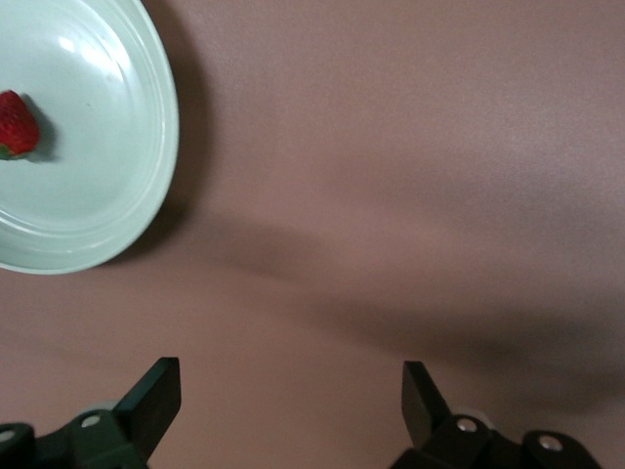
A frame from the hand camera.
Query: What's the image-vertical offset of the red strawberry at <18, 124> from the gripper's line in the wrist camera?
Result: up: 12.3 centimeters
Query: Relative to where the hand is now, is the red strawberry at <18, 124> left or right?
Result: left
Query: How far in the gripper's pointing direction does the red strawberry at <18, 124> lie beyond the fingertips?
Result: 6.1 centimeters
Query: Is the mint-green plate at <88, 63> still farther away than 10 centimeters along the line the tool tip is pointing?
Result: nope
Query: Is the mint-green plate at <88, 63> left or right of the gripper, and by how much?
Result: left: 12.1 centimeters
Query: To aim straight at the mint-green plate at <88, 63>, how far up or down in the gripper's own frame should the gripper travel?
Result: up: 15.9 centimeters
